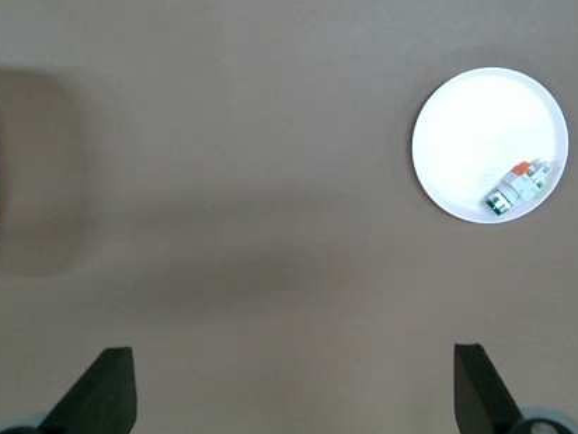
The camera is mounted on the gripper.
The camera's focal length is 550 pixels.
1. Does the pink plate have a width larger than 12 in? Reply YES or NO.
NO.
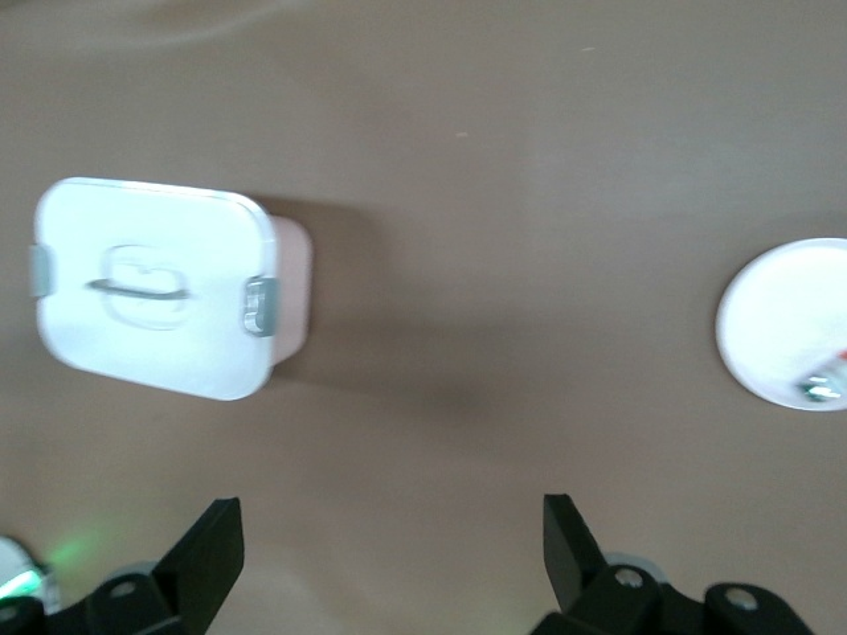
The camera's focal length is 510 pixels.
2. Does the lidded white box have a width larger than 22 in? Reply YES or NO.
NO.
